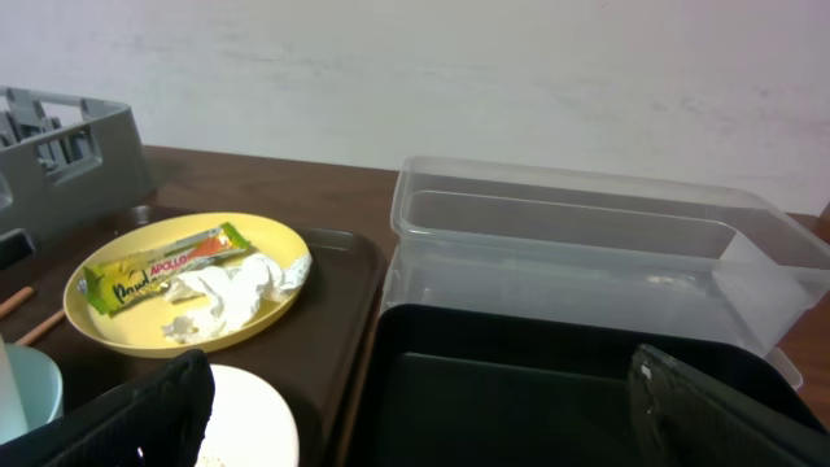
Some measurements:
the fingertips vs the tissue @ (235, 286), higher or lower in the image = lower
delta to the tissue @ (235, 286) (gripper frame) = 14.4 cm left, 11.0 cm down and 21.8 cm forward
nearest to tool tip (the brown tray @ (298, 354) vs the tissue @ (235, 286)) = the brown tray
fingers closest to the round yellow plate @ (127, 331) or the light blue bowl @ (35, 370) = the light blue bowl
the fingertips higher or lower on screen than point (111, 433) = higher
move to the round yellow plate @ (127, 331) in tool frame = 21.0 cm left, 12.3 cm down and 17.6 cm forward
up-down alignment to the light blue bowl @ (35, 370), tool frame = 9.2 cm down
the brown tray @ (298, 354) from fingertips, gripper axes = 8.3 cm left, 13.9 cm down and 17.0 cm forward
